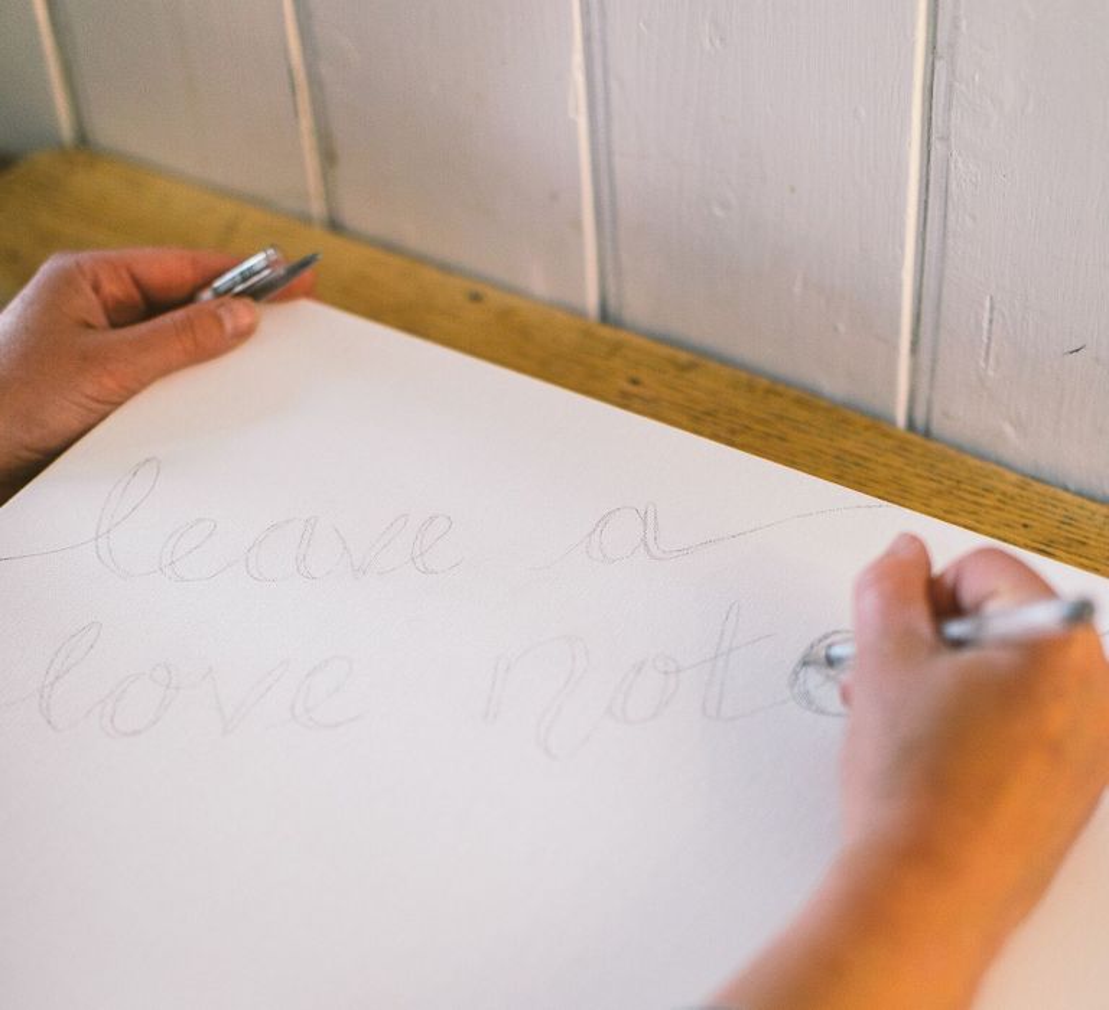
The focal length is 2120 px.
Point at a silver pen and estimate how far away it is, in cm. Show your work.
Location: (991, 626)
Endpoints: (823, 658), (1092, 609)
Size in pixels = √((1092 - 823)² + (658 - 609)²) = 273 px
Actual size ≈ 10.0 cm
Depth = focal length × actual size / size in pixels = 2120 × 10.0 / 273 = 77.7 cm
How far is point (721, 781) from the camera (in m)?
0.811
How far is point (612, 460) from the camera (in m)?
0.948
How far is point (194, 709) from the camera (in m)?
0.859
